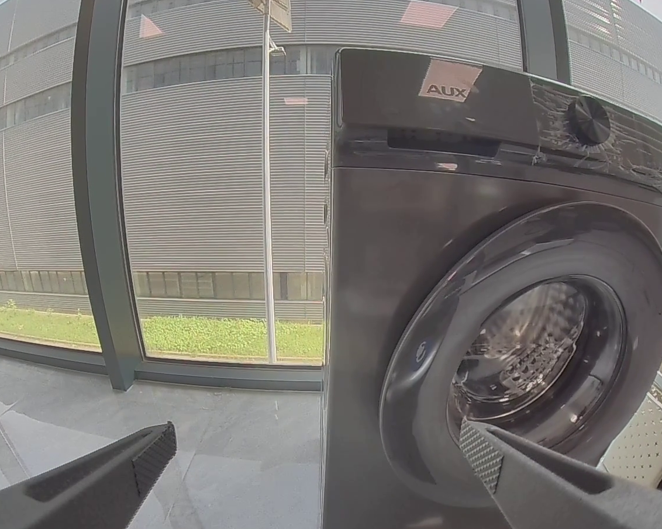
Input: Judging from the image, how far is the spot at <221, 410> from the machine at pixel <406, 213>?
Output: About 917 millimeters.
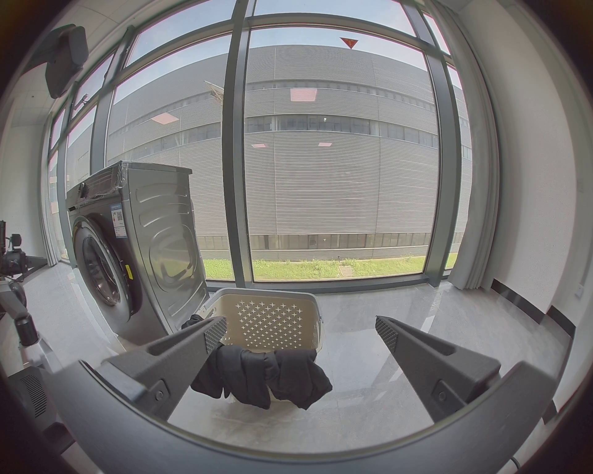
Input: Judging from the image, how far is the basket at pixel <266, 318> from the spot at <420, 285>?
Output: About 1236 millimeters.
